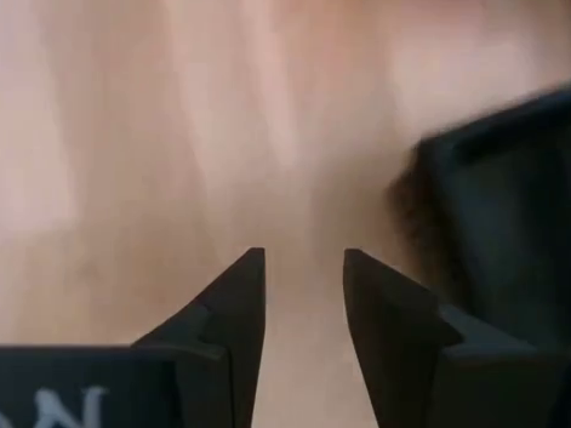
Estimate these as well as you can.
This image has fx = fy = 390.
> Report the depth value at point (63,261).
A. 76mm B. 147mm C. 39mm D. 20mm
B
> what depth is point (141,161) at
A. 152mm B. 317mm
A
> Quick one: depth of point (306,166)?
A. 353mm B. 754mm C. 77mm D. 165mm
D
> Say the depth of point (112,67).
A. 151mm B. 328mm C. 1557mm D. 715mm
A
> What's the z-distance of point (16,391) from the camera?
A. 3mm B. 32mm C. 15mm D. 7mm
B
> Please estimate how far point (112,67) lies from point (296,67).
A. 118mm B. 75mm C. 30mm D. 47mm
B
